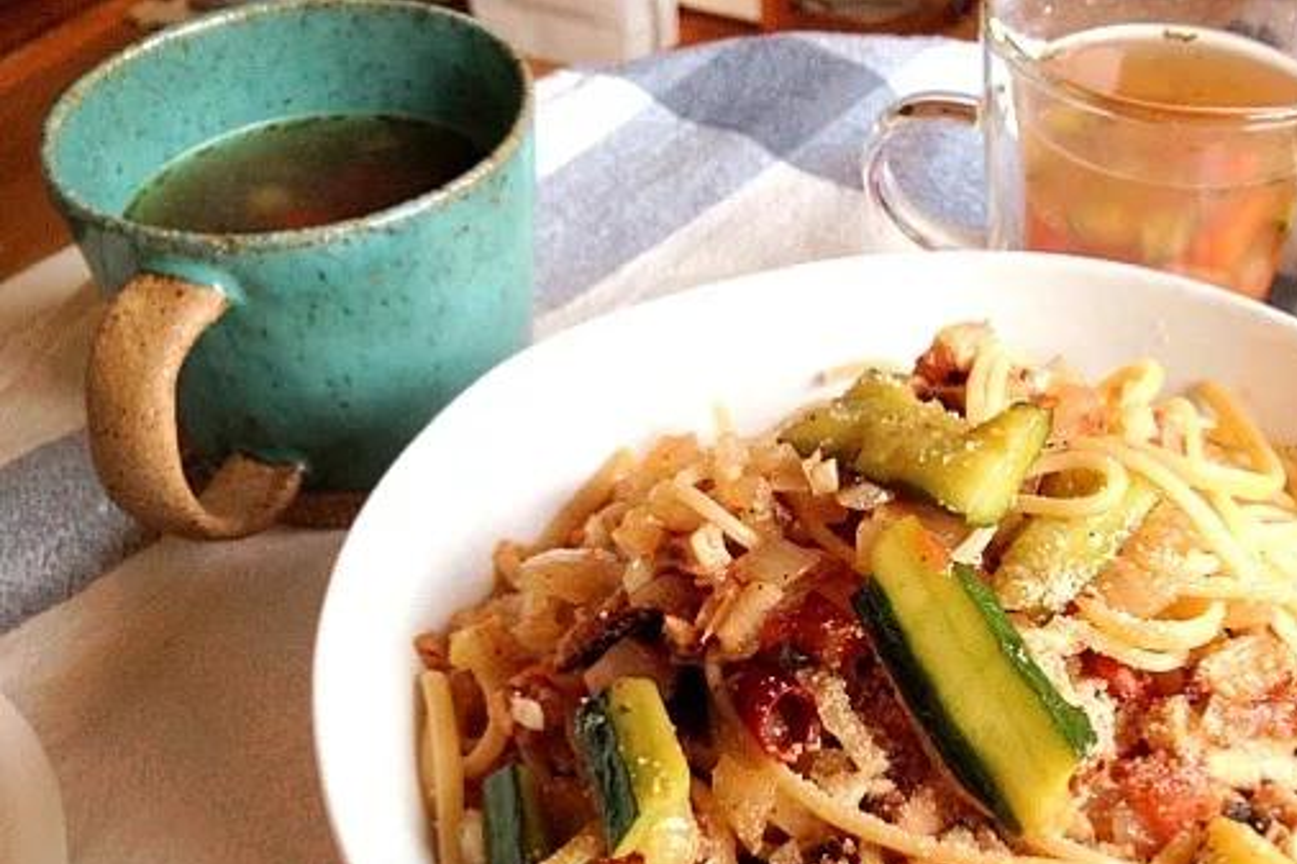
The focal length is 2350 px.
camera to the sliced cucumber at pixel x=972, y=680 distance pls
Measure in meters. about 0.386 meters
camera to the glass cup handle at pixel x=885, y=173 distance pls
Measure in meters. about 0.566 meters
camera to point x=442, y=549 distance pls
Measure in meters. about 0.445 meters
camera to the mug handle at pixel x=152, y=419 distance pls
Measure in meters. about 0.438 meters
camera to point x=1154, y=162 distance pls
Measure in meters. about 0.519 meters
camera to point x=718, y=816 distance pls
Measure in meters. about 0.402 meters
